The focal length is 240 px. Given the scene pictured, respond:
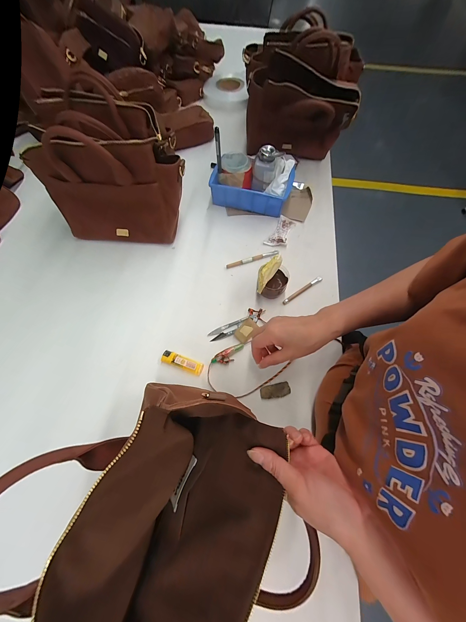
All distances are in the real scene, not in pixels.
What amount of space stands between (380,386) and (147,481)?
238 mm

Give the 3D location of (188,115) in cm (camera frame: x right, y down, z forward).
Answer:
(-14.1, -62.3, 75.9)

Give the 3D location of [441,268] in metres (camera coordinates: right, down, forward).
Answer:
(0.242, -0.049, 0.277)

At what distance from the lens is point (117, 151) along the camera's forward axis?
0.419 metres

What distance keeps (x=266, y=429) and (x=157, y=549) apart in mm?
184

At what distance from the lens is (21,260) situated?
1.830 ft

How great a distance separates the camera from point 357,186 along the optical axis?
6.576 ft

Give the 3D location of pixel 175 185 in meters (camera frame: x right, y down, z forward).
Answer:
(-0.116, -0.253, 0.483)

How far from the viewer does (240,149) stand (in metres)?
0.989

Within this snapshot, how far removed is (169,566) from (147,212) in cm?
55.6

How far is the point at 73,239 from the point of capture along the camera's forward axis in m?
0.578

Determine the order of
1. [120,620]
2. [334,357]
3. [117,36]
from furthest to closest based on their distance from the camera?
[117,36]
[334,357]
[120,620]

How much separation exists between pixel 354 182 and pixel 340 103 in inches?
70.47

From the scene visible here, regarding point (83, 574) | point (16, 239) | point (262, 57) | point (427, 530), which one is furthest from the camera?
point (262, 57)

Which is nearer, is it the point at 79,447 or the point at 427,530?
the point at 427,530

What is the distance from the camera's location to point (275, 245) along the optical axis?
1.893 feet

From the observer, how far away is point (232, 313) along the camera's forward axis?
50.0cm

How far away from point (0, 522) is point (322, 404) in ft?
1.252

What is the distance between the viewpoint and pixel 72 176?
18.29 inches

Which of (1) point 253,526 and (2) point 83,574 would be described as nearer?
(2) point 83,574

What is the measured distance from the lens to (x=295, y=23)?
732 millimetres

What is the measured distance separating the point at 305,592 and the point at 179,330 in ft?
1.300

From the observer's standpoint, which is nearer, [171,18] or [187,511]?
[187,511]
